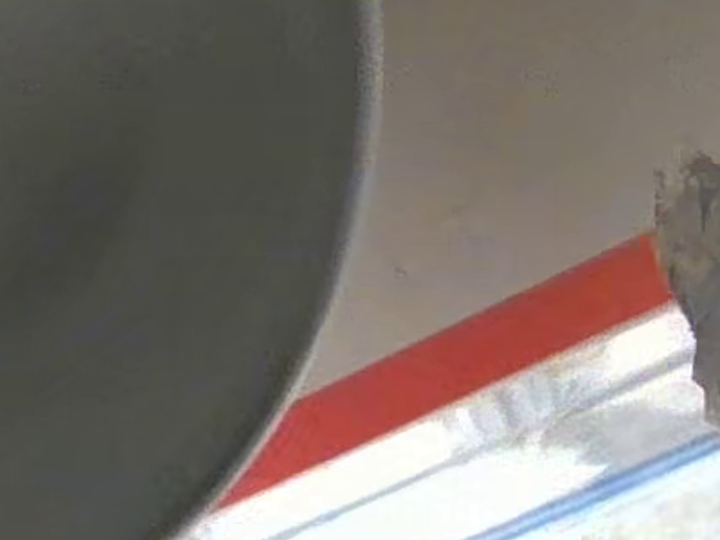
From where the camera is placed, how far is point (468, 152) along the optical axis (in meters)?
0.167

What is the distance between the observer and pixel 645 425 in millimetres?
358

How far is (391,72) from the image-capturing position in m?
0.167

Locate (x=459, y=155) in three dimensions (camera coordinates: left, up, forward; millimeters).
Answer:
(-13, 16, 167)

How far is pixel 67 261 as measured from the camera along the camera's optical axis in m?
0.147

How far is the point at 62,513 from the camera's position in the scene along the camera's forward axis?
0.379 ft

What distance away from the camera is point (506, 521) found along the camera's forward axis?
362mm

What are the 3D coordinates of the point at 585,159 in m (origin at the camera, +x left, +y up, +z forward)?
(-0.030, 0.015, 0.165)

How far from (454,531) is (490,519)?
0.037ft

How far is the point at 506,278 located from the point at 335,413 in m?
0.030

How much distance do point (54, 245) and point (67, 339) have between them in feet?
0.046

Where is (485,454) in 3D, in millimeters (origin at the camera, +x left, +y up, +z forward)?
(-36, -55, 363)

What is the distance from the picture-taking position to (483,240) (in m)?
0.166

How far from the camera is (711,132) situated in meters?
0.164

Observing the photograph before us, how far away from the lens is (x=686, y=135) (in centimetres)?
16.5

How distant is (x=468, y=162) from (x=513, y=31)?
0.062ft
